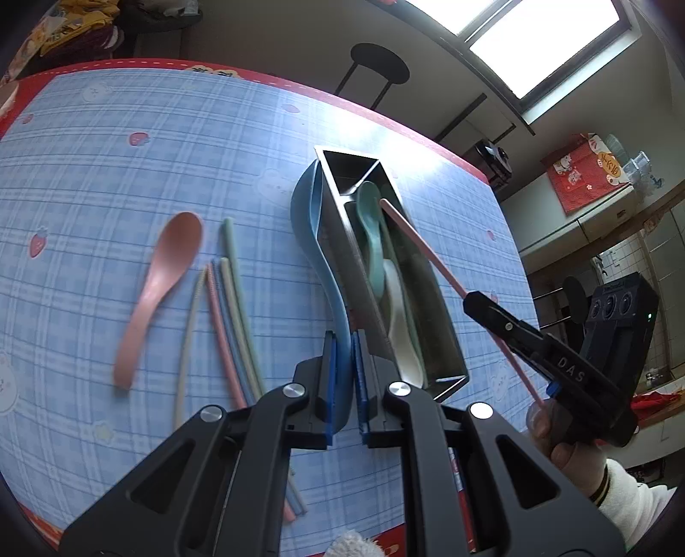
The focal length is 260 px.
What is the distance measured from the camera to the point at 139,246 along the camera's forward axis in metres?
0.173

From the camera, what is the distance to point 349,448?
0.642 ft

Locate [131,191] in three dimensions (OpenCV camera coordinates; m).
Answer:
(-0.200, -0.079, 0.181)

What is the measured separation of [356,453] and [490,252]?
0.426m

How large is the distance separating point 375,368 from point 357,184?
0.279m

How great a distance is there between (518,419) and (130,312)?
539 millimetres

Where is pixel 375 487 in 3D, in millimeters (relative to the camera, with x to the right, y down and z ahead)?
(31, 199, 188)

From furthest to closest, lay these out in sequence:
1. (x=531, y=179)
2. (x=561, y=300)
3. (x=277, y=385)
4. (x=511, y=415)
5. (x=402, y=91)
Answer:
1. (x=561, y=300)
2. (x=531, y=179)
3. (x=402, y=91)
4. (x=511, y=415)
5. (x=277, y=385)

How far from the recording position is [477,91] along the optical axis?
0.993 metres

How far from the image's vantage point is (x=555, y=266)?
169.2 cm

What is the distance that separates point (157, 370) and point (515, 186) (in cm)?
231.7

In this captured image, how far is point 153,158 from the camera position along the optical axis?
20.2cm

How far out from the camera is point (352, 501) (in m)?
0.172

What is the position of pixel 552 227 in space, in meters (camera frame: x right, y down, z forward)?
(1.391, -0.316, 1.323)

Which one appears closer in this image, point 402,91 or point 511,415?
point 511,415

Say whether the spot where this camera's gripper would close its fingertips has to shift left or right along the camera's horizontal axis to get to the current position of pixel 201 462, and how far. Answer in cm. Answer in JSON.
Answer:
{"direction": "left", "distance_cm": 3.4}

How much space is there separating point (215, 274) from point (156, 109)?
9.79 inches

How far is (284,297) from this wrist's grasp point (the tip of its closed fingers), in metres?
0.107

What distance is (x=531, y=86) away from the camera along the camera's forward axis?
39.94 inches

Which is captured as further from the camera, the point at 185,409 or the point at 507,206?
the point at 507,206

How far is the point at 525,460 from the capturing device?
0.137 feet

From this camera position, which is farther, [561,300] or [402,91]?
[561,300]

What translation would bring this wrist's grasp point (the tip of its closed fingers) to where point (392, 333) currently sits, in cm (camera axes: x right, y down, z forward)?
(4.9, 2.1, 12.0)

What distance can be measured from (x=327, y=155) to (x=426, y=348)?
0.790ft

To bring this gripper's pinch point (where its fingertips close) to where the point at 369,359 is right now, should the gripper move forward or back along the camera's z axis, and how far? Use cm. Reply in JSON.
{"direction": "back", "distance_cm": 3.4}

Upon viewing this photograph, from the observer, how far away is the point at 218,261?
0.206 meters

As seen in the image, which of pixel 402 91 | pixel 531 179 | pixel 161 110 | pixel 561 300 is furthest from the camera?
pixel 561 300
